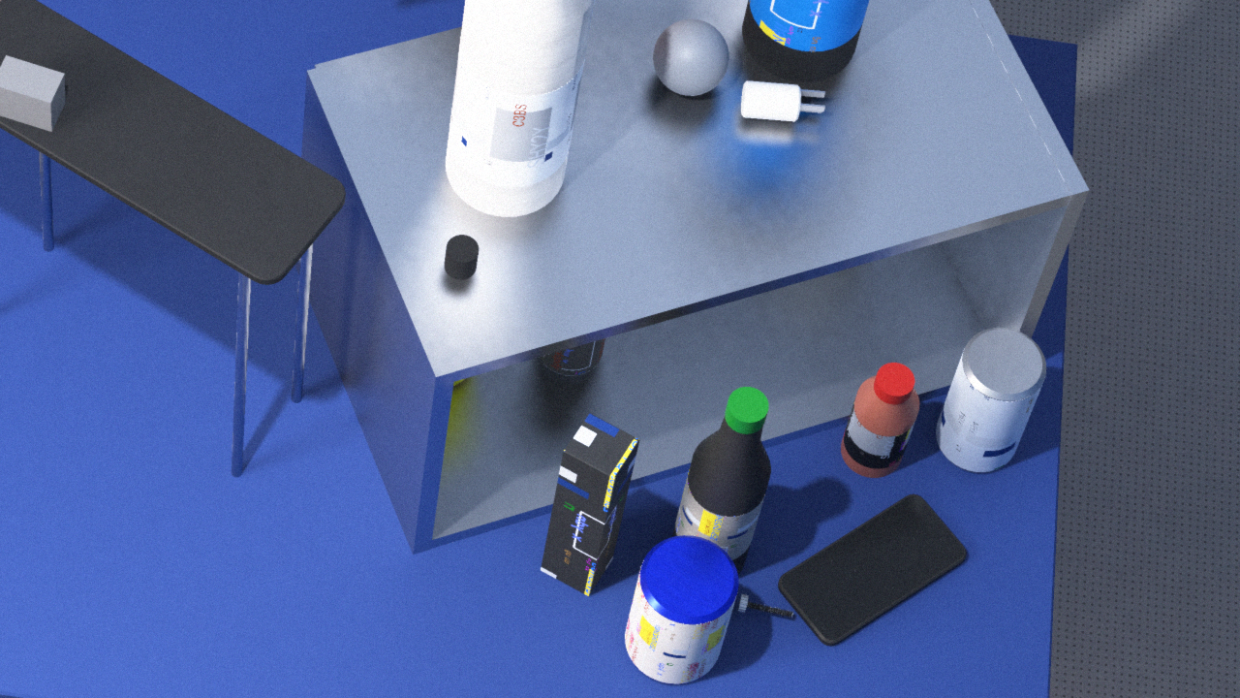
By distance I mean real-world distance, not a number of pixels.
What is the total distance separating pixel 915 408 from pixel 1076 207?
210 mm

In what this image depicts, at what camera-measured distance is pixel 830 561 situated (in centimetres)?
291.0

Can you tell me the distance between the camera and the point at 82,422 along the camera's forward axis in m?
2.91

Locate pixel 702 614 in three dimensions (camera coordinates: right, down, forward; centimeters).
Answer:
(6.1, 19.5, 276.0)

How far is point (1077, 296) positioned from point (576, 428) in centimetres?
107.9

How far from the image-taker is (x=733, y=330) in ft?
9.85

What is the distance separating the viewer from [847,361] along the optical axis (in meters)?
3.00

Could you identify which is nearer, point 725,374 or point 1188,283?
point 725,374

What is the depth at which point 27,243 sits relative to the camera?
2.99 m

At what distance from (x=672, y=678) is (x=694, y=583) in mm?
101

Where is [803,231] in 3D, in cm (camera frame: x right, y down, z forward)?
(13.5, -8.6, 274.9)

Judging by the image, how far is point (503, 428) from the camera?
293.2 cm

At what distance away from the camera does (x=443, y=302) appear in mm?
2684

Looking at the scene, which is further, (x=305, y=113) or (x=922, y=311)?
(x=922, y=311)

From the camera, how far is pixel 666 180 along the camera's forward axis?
108.62 inches

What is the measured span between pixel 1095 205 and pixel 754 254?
4.196ft

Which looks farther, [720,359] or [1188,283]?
[1188,283]
